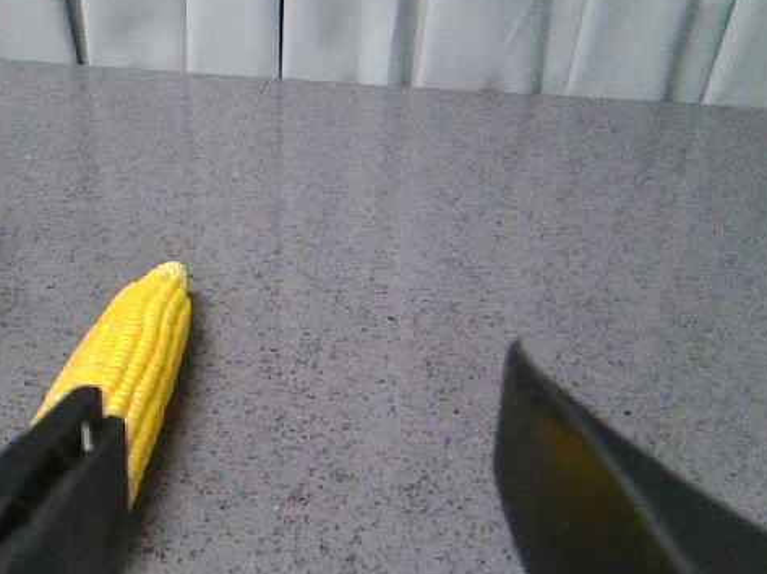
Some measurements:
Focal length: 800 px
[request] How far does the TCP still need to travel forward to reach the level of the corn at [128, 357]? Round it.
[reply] 21 cm
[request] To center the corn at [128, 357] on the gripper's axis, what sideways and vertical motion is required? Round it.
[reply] Left 8 cm and down 11 cm
